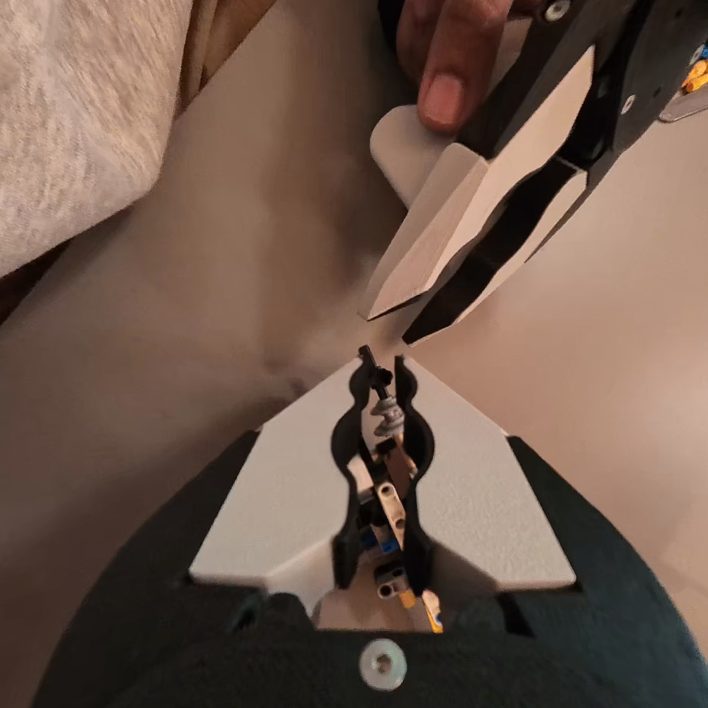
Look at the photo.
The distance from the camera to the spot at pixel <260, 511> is 7 cm.
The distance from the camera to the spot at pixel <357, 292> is 20 cm.
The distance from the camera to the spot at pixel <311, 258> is 20 cm.
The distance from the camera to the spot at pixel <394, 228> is 21 cm.
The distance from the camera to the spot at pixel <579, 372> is 22 cm.
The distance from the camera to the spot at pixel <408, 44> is 16 cm.
